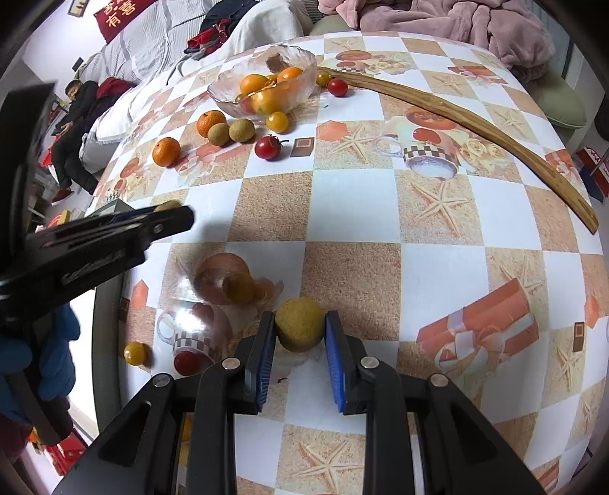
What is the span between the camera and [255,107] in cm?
19.8

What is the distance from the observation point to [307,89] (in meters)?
0.200

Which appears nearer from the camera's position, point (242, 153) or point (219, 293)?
point (219, 293)

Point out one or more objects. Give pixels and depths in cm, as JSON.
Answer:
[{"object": "yellow-green round fruit", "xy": [300, 329], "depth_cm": 10.2}, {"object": "red tomato", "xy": [187, 362], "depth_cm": 13.8}, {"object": "brown fruit", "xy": [238, 287], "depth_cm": 14.7}, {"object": "yellow tomato", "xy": [135, 352], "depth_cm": 15.2}]

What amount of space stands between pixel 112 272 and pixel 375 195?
6.67 inches

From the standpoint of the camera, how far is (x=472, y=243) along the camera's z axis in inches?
5.31

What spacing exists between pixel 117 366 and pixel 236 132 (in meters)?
0.278

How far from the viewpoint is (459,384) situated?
0.105 m

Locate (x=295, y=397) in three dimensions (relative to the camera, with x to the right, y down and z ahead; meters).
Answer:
(-0.006, 0.095, 0.128)

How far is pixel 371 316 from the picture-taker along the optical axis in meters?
0.137

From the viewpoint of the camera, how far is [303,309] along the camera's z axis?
0.353 ft

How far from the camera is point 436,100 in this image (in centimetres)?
17.9

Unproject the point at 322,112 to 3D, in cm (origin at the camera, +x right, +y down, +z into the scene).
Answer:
(1.9, -14.1, 21.5)

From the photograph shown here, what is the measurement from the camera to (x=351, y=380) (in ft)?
0.216

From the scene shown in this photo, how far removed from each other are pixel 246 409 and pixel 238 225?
0.148 meters

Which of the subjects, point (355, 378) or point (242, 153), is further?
point (242, 153)

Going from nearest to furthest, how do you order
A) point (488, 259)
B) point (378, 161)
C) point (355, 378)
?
point (355, 378) → point (488, 259) → point (378, 161)

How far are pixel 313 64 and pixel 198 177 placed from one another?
16.7cm
